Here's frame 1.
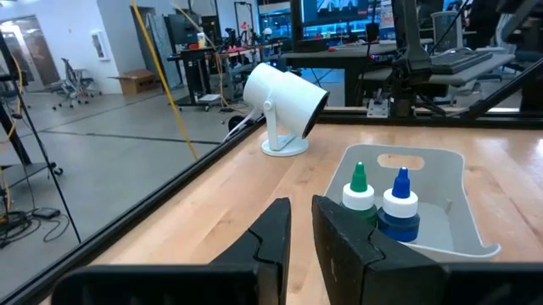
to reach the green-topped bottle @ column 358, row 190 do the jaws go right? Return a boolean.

True

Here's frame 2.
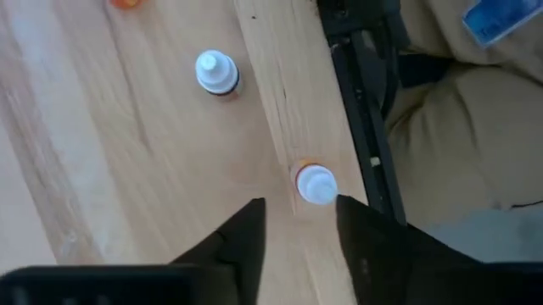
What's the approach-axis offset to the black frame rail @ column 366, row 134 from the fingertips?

6.0 cm.

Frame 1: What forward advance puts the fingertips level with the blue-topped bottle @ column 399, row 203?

10.3 cm.

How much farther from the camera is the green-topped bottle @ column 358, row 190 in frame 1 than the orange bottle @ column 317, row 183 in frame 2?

12.3 cm.

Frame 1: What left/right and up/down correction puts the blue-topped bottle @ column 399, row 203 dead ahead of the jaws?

Right: 9.3 cm; down: 6.0 cm.

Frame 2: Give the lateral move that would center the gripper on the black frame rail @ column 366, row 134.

Right: 4.5 cm.

